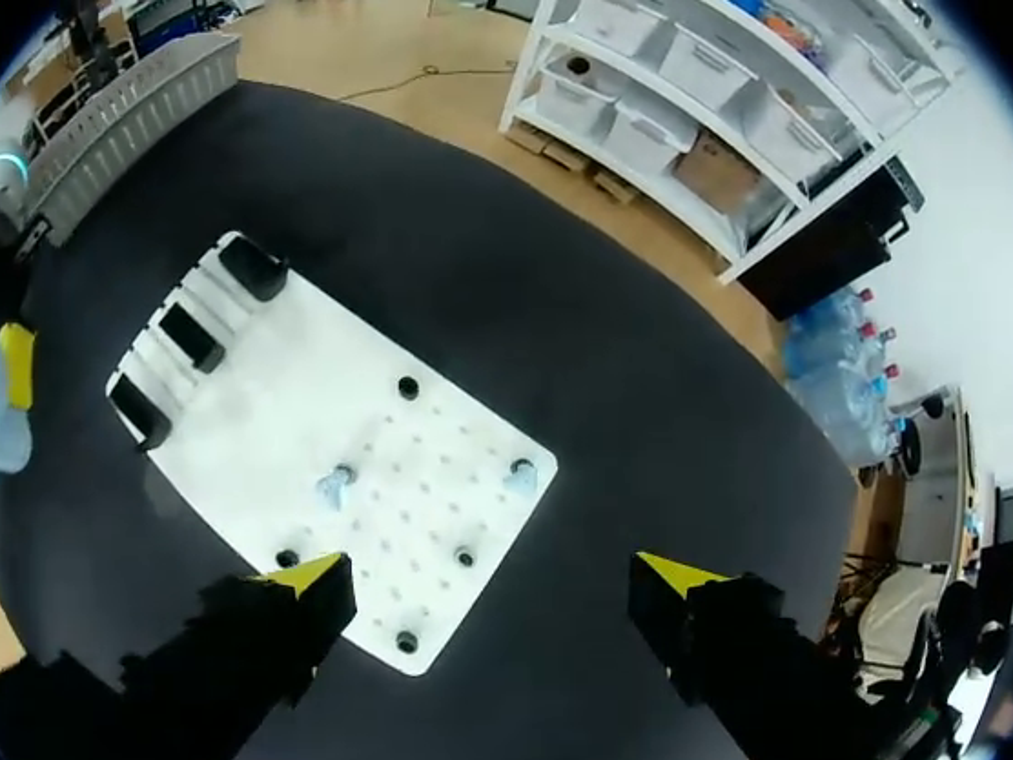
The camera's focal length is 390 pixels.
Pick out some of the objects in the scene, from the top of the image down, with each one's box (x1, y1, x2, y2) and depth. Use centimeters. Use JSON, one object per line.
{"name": "white storage bin", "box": [603, 95, 698, 175], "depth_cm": 99.4}
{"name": "cardboard box", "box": [674, 129, 762, 213], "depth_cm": 107.6}
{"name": "white perforated board", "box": [106, 231, 558, 674], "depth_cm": 20.0}
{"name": "clear plastic water bottle", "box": [782, 323, 876, 377], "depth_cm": 116.4}
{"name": "light blue plastic piece", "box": [505, 459, 537, 496], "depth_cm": 20.8}
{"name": "light blue plastic piece", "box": [317, 465, 355, 510], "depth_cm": 17.0}

